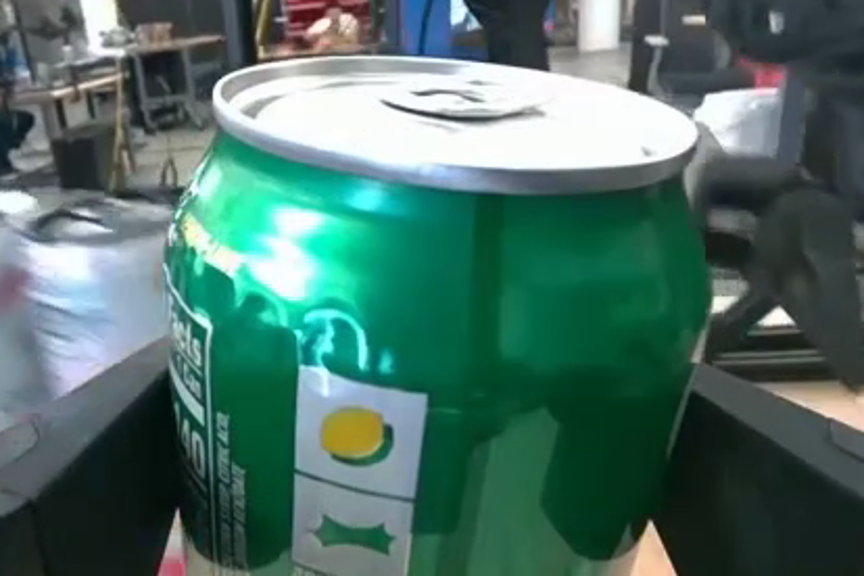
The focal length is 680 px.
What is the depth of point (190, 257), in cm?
7.0
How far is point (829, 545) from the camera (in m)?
0.06
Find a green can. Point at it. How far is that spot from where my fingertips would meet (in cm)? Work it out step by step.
Where the fingertips would meet: pixel (406, 363), depth ~ 11.0 cm
Green can: pixel (437, 276), depth ~ 6.0 cm
Ahead = object depth - fingertip depth = 6.0 - 11.0 = -5.0 cm
Right of the fingertips ~ -0.2 cm
Down from the fingertips ~ -1.6 cm
Distance = sqrt(ahead**2 + right**2 + down**2) = sqrt((-5.0)**2 + (-0.2)**2 + (-1.6)**2) = 5.3 cm
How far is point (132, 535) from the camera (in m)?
0.08
